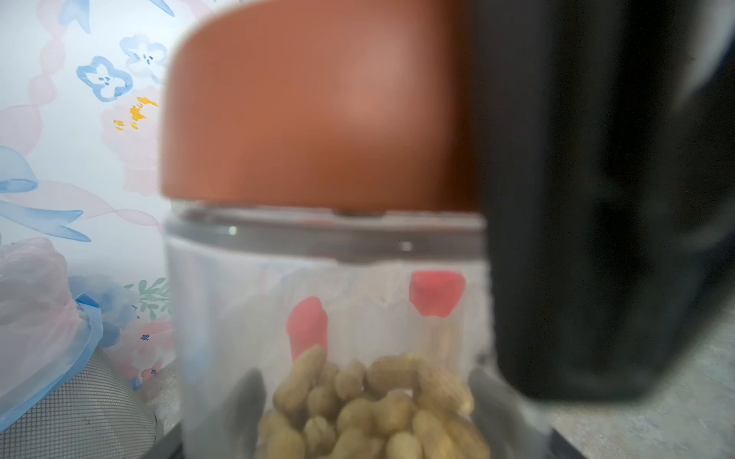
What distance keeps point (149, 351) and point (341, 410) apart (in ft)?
2.036

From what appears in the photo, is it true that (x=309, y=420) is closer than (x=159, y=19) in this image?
Yes

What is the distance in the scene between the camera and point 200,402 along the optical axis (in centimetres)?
5.9

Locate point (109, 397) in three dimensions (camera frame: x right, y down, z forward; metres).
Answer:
(-0.298, 0.180, 0.301)

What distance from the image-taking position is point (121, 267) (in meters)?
0.455

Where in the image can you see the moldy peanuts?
(378,407)

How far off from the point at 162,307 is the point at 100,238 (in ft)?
0.509

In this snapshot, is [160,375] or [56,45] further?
[160,375]

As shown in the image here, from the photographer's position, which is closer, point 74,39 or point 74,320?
point 74,320

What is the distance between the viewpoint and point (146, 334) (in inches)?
19.32

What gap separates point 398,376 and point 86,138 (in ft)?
1.923

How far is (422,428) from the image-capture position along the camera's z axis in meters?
0.065

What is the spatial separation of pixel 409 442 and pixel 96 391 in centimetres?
39.7

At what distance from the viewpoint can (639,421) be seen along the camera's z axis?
250 millimetres

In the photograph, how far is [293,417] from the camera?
0.202ft

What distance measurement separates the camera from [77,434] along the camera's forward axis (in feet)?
0.854

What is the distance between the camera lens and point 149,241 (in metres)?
0.477

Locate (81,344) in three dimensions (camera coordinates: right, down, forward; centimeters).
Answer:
(-29.7, 11.0, 27.1)
